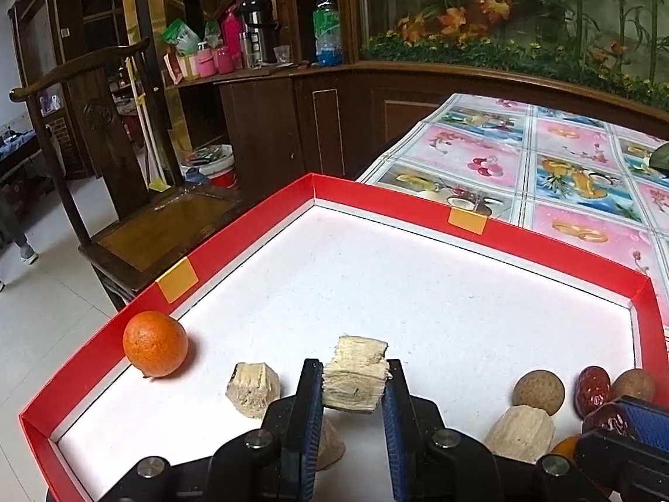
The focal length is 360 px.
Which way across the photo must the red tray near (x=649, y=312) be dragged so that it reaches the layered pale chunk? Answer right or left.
Left.

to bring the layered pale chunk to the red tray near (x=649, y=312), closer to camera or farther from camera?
Farther.

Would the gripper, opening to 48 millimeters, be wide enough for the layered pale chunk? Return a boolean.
True

